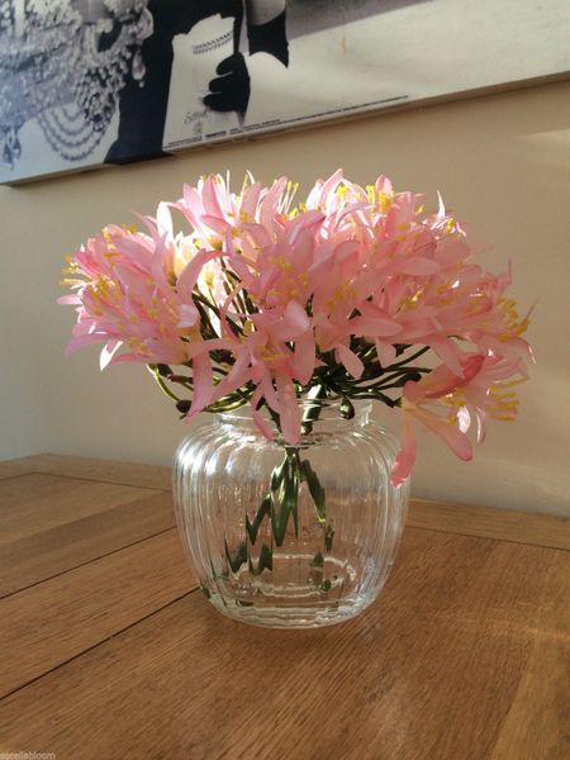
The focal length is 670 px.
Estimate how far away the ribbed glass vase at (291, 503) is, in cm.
52.9
